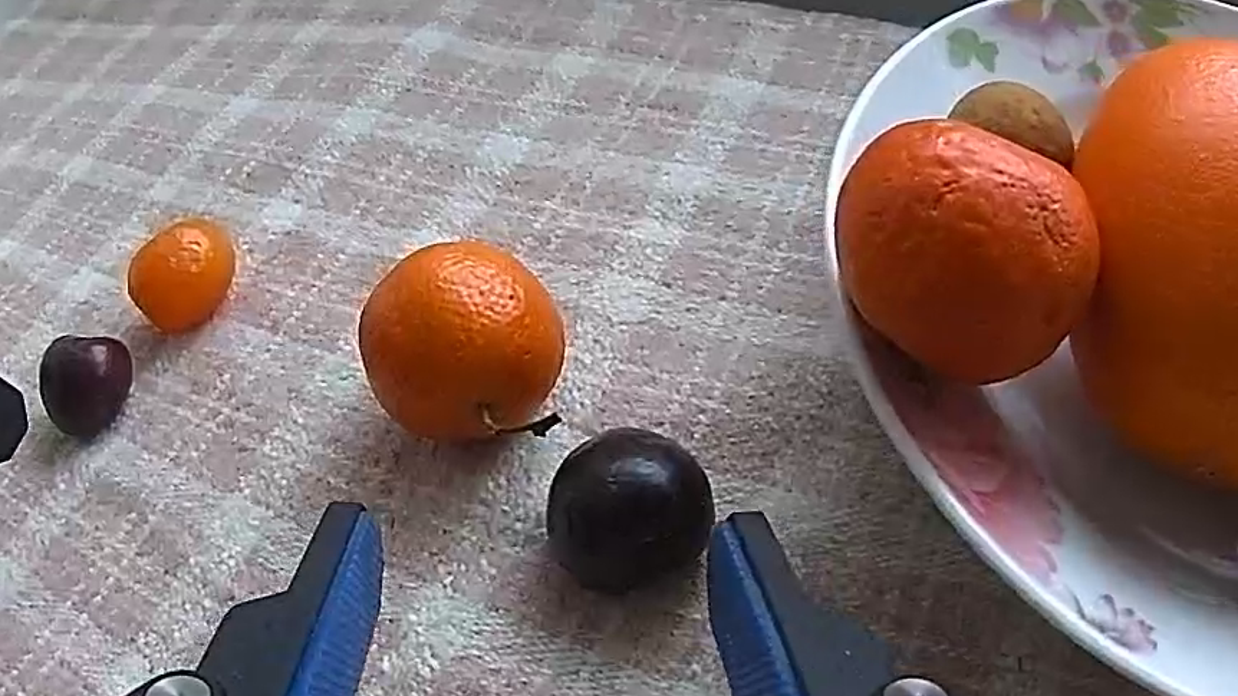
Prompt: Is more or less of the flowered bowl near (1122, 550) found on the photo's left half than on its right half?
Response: less

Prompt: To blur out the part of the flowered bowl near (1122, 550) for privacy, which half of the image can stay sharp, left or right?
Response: left

